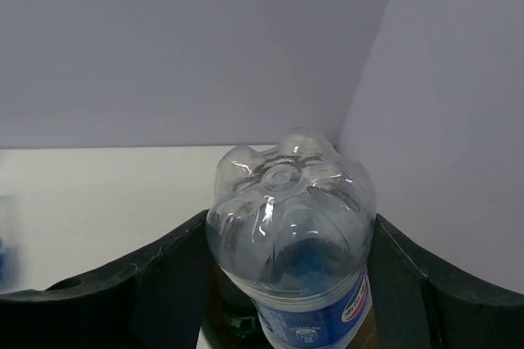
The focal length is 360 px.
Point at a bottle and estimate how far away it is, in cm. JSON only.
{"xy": [291, 218], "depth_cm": 12.8}
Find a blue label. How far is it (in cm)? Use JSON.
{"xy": [309, 330], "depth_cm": 15.3}
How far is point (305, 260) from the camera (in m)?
0.126
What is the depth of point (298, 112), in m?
0.669
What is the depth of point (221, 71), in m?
0.571
